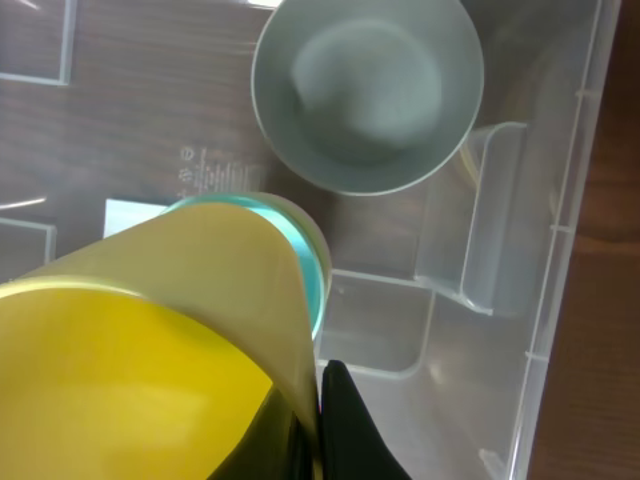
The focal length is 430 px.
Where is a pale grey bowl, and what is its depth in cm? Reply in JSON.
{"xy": [368, 68], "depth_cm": 26.8}
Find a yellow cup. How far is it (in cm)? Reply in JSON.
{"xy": [42, 378], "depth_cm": 10.9}
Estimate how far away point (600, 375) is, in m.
0.298
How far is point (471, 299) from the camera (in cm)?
20.7
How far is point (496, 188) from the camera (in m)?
0.202
